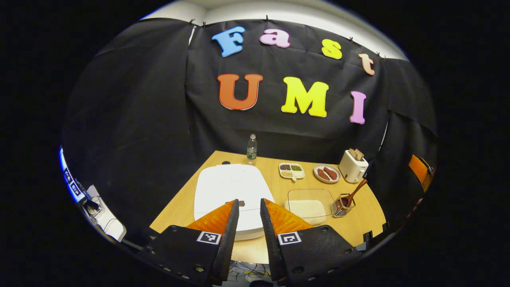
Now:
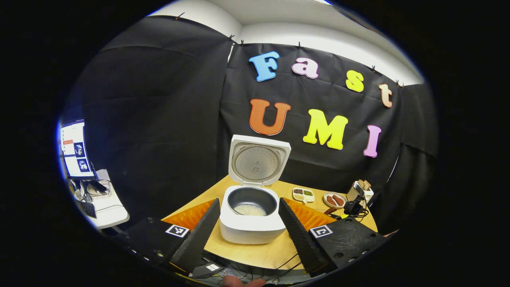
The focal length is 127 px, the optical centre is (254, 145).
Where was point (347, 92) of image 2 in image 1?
[324, 59]
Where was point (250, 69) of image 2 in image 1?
[214, 47]
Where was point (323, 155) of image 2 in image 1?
[306, 124]
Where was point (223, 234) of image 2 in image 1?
hidden
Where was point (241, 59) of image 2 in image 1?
[203, 39]
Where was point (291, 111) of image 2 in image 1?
[263, 81]
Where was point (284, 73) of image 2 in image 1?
[252, 45]
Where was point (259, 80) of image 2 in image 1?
[225, 55]
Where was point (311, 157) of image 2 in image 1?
[293, 127]
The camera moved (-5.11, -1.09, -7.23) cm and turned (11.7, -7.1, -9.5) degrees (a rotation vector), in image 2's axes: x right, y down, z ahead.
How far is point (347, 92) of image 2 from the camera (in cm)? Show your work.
Match in image 1: (324, 59)
Lens distortion: too large to triangulate
Estimated depth ≈ 71.7 cm
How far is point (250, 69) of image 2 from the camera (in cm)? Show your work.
Match in image 1: (214, 47)
Lens distortion: too large to triangulate
Estimated depth ≈ 89.7 cm
